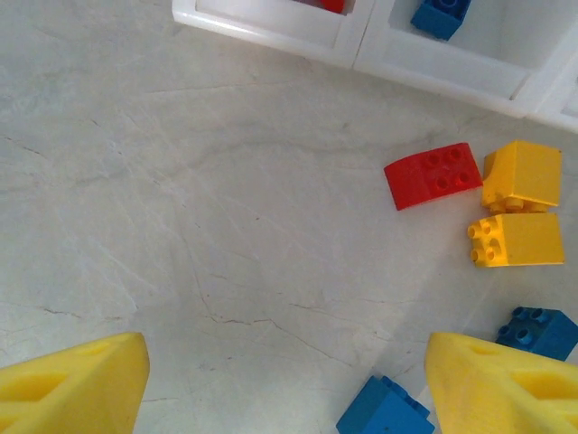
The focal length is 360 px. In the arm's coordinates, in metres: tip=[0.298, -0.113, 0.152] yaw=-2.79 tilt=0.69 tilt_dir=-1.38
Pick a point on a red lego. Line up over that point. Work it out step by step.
Red lego: at (434, 174)
Going straight down, the gripper lands at: (259, 321)
Error right in the picture: about 0.111 m
Error up in the picture: about 0.091 m
Picture right, in the arm's axes = (cos(yaw), sin(yaw)) = (cos(-2.79), sin(-2.79)) = (-0.939, -0.344)
Picture up, in the arm's axes = (-sin(yaw), cos(yaw)) = (0.344, -0.939)
Move = error right * picture right + error up * picture up = 0.111 * (-0.939, -0.344) + 0.091 * (0.344, -0.939) = (-0.073, -0.124) m
Target = tip + move = (0.298, -0.113) + (-0.073, -0.124) = (0.225, -0.237) m
Length of the move = sqrt((-0.073)^2 + (-0.124)^2) = 0.144 m
Lined up before the move (within 0.02 m)? 0.144 >= 0.02, so no
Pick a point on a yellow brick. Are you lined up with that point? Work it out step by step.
Yellow brick: at (504, 239)
Going straight down, the gripper lands at: (259, 321)
Error right in the picture: about 0.146 m
Error up in the picture: about 0.047 m
Picture right, in the arm's axes = (cos(yaw), sin(yaw)) = (cos(-2.79), sin(-2.79)) = (-0.939, -0.344)
Picture up, in the arm's axes = (-sin(yaw), cos(yaw)) = (0.344, -0.939)
Move = error right * picture right + error up * picture up = 0.146 * (-0.939, -0.344) + 0.047 * (0.344, -0.939) = (-0.121, -0.094) m
Target = tip + move = (0.298, -0.113) + (-0.121, -0.094) = (0.177, -0.207) m
Length of the move = sqrt((-0.121)^2 + (-0.094)^2) = 0.153 m
Lined up (within 0.02 m)? 0.153 >= 0.02, so no
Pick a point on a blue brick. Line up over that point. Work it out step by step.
Blue brick: at (543, 332)
Going straight down, the gripper lands at: (259, 321)
Error right in the picture: about 0.163 m
Error up in the picture: about -0.008 m
Picture right, in the arm's axes = (cos(yaw), sin(yaw)) = (cos(-2.79), sin(-2.79)) = (-0.939, -0.344)
Picture up, in the arm's axes = (-sin(yaw), cos(yaw)) = (0.344, -0.939)
Move = error right * picture right + error up * picture up = 0.163 * (-0.939, -0.344) + (-0.008) * (0.344, -0.939) = (-0.156, -0.049) m
Target = tip + move = (0.298, -0.113) + (-0.156, -0.049) = (0.142, -0.162) m
Length of the move = sqrt((-0.156)^2 + (-0.049)^2) = 0.164 m
Lined up before the move (within 0.02 m)? 0.164 >= 0.02, so no
